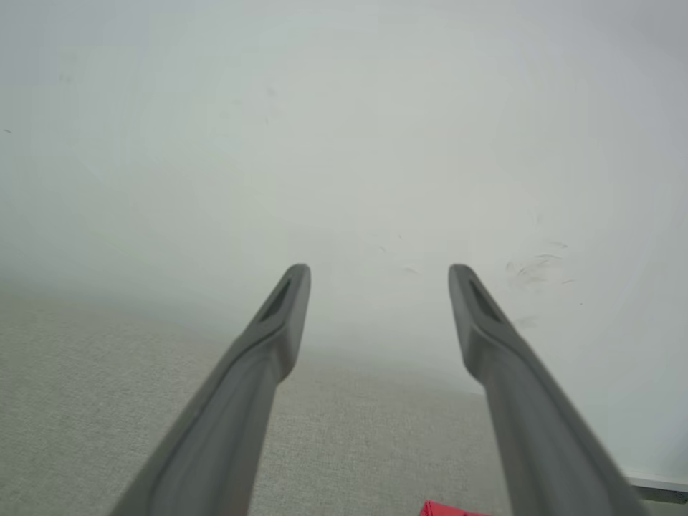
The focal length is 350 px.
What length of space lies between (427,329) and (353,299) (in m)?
0.135

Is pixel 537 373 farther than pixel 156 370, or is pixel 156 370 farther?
pixel 156 370

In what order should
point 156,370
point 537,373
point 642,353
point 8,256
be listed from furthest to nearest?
point 8,256 → point 642,353 → point 156,370 → point 537,373

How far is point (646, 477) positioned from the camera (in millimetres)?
647

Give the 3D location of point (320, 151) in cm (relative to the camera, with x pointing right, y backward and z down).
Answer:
(-3.3, -50.9, -15.4)

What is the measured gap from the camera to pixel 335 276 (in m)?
0.572

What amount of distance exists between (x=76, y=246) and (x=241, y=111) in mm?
373

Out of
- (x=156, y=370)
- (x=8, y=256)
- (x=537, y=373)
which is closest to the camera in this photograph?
(x=537, y=373)

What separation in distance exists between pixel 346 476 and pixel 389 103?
43.9 cm

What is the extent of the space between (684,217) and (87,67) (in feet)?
2.961

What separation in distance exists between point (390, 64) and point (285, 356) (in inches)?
18.69

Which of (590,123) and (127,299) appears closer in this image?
(590,123)

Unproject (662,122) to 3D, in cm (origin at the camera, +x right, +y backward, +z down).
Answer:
(44.4, -43.7, -18.9)

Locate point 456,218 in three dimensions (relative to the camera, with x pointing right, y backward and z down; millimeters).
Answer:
(169, -516, -59)

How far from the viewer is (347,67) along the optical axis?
46.8 centimetres

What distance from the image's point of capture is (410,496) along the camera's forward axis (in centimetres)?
28.5

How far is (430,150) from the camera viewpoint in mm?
489

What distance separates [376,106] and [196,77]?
25.3 centimetres

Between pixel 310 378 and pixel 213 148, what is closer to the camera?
pixel 310 378

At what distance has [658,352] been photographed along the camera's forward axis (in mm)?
550

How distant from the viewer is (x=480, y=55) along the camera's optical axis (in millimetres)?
443

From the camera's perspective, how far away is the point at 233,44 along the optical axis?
0.477 m

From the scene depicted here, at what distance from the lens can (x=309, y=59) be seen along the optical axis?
47.1cm
